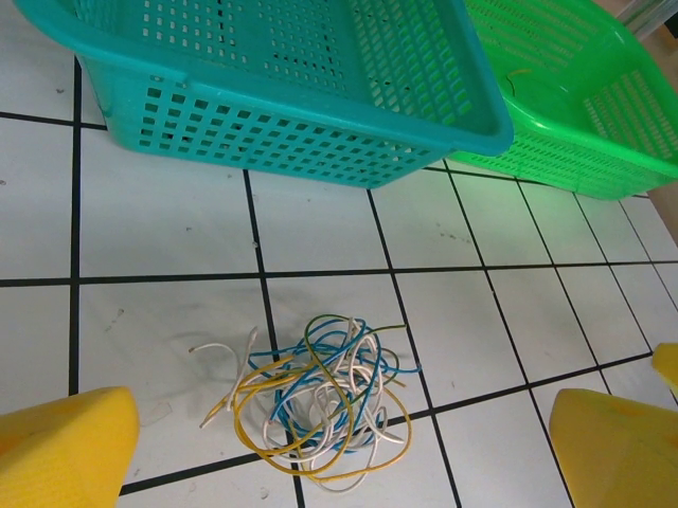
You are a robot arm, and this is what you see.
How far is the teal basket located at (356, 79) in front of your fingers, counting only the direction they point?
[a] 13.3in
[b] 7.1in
a

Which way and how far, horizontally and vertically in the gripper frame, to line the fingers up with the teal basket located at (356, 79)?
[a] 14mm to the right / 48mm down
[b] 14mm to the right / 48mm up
b

